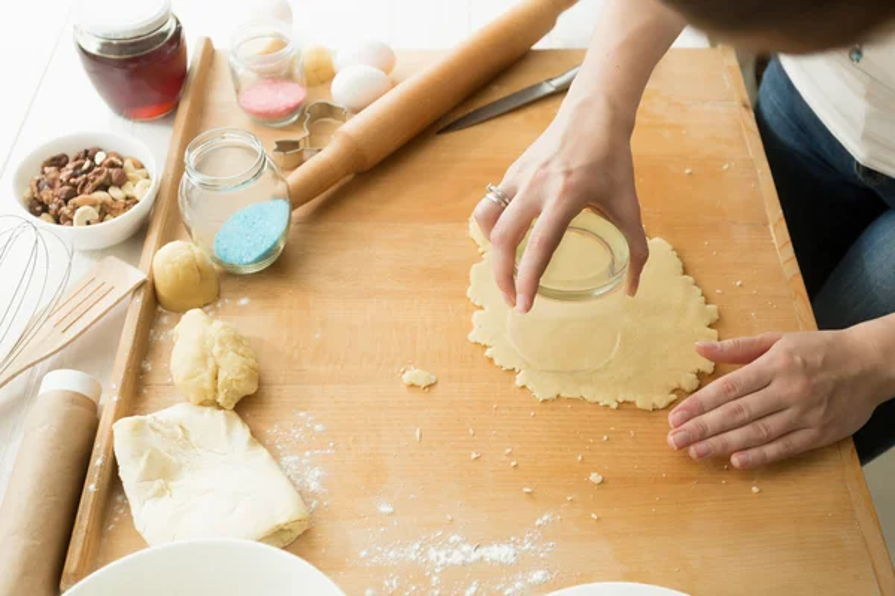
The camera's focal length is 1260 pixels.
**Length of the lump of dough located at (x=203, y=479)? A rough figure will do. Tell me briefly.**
Roughly 0.17 m at its longest.

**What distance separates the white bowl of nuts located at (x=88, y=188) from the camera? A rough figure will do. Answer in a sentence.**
The camera is 1.18 m from the white bowl of nuts located at (x=88, y=188).

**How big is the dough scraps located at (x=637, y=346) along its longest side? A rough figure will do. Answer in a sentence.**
That's around 0.22 m.

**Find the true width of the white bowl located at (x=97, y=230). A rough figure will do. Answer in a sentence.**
My estimate is 0.13 m.

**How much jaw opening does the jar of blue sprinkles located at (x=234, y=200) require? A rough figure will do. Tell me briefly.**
Approximately 0.10 m.

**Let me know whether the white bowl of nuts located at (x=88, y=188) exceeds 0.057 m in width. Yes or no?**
yes

